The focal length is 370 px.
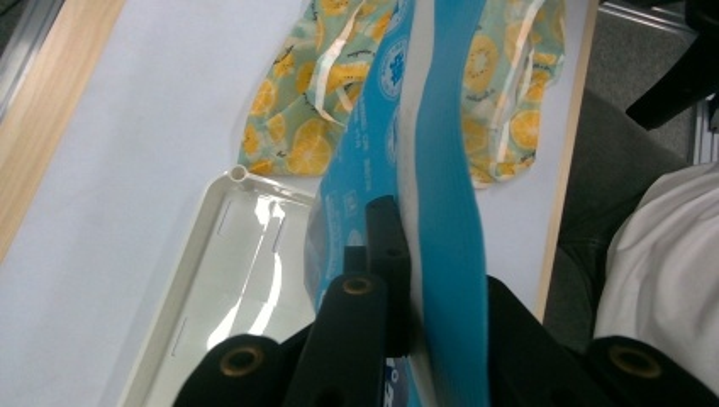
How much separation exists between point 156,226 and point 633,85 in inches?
60.63

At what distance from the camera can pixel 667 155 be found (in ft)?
1.740

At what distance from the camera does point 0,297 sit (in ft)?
1.075

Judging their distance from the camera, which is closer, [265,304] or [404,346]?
[404,346]

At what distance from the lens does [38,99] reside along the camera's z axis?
36.3 cm

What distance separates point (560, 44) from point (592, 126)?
160mm

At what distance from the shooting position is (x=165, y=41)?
38.2 centimetres

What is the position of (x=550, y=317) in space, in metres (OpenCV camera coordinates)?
(0.247, 0.148, 0.475)

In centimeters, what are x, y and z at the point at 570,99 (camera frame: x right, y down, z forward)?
(24.6, -12.2, 42.6)

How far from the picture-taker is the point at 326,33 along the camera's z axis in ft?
1.130

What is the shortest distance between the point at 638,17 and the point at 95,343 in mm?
1783

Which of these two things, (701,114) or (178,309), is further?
(701,114)

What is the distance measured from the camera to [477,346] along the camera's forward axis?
6.2 cm

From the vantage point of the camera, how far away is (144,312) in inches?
13.22

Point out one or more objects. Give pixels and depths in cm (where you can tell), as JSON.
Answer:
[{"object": "tray", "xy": [211, 280], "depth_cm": 34.5}, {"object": "pouch", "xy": [424, 170]}]

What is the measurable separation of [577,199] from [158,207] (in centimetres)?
53.1

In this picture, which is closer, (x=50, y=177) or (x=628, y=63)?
(x=50, y=177)

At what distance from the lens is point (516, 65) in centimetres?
32.8
